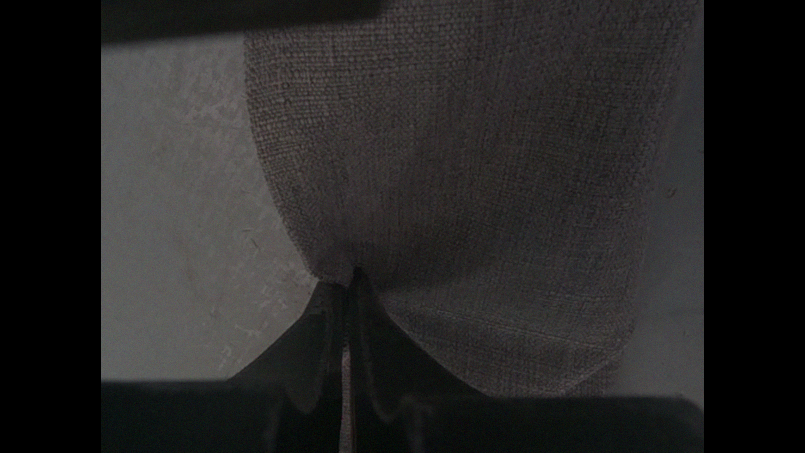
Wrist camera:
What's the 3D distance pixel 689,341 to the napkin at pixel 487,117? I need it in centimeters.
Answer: 8.3 cm.
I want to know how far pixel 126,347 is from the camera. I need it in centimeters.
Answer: 18.9 cm.
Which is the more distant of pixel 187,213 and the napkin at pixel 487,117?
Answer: Pixel 187,213.
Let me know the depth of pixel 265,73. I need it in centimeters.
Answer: 12.2 cm.
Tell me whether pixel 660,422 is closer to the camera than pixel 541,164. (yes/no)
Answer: Yes.
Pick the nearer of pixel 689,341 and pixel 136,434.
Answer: Pixel 136,434.
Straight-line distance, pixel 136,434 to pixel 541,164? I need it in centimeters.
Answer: 11.1 cm.
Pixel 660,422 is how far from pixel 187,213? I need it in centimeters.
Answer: 15.0 cm.
